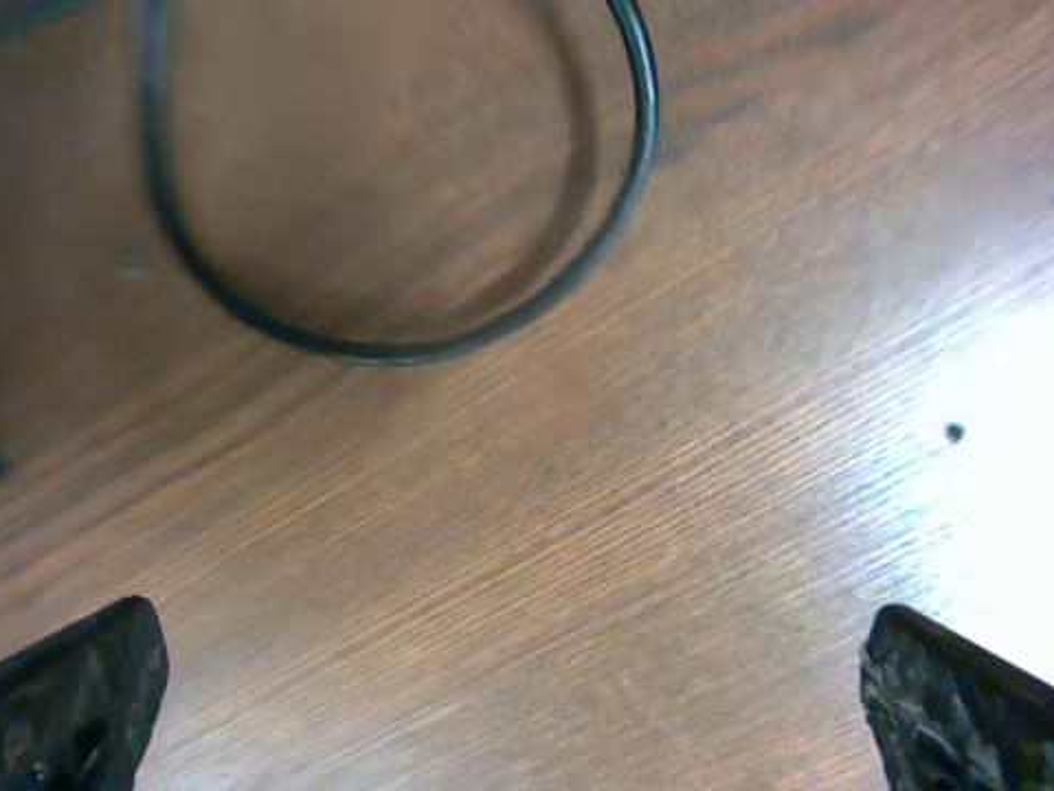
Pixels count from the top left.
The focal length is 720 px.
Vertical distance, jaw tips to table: 106 mm
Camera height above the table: 192 mm
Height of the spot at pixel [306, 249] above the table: 0 mm
